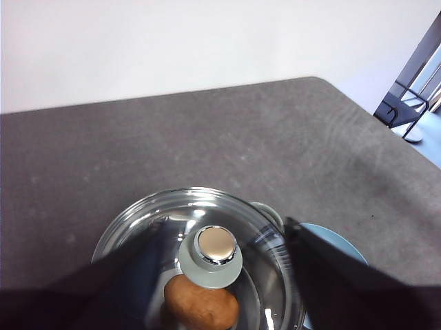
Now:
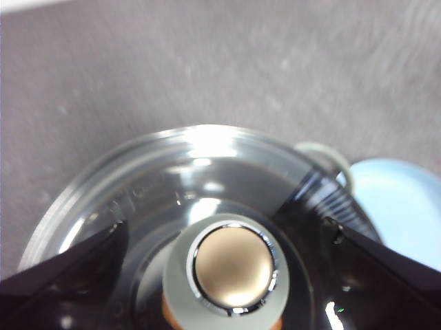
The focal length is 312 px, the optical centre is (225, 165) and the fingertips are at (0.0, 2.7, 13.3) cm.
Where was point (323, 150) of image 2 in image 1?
[267, 208]
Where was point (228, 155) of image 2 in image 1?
[211, 205]
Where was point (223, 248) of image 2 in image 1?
[211, 235]
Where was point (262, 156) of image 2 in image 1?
[232, 208]
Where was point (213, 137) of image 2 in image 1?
[202, 194]
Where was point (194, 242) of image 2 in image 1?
[197, 233]
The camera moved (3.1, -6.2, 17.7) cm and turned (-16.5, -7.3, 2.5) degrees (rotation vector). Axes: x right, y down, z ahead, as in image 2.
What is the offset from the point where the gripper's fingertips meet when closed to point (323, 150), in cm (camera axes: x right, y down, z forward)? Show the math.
Match in image 1: (267, 208)
Lens distortion: small
Without the rotation = (267, 208) rotated by (16.5, 7.3, -2.5) degrees = (309, 115)
Disparity in y = 115 - 150 = -35 px
Pixels from centre = 115 - 165 = -50 px
Depth = (focal length * move down - pixels from centre * move ahead) / disparity = (312 * (-6.2) - (-50) * 17.7) / (-35) = (-1934.4 - (-885)) / (-35) = -1049.4 / (-35) = 30.0 cm
Right of the camera = (x - centre x) * depth / focal length = (323 - 225) * 30.0 / 312 = 9.4 cm
Down from the camera = (y - centre y) * depth / focal length = (150 - 165) * 30.0 / 312 = -1.4 cm
Offset = (right, down, depth) - fingertips = (9.4, -1.4, 30.0) - (0.0, 2.7, 13.3) = (9.4, -4.1, 16.7) cm
Would the fingertips close on that exact spot? no
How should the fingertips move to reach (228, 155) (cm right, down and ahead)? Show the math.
Match in image 1: (211, 205)
Lens distortion: small
Without the rotation = (211, 205) rotated by (16.5, 7.3, -2.5) degrees = (251, 114)
Disparity in y = 114 - 155 = -41 px
Pixels from centre = 114 - 165 = -51 px
Depth = (focal length * move down - pixels from centre * move ahead) / disparity = (312 * (-6.2) - (-51) * 17.7) / (-41) = (-1934.4 - (-902.7)) / (-41) = -1031.7 / (-41) = 25.2 cm
Right of the camera = (x - centre x) * depth / focal length = (228 - 225) * 25.2 / 312 = 0.2 cm
Down from the camera = (y - centre y) * depth / focal length = (155 - 165) * 25.2 / 312 = -0.8 cm
Offset = (right, down, depth) - fingertips = (0.2, -0.8, 25.2) - (0.0, 2.7, 13.3) = (0.2, -3.5, 11.9) cm
Would the fingertips close on that exact spot? no
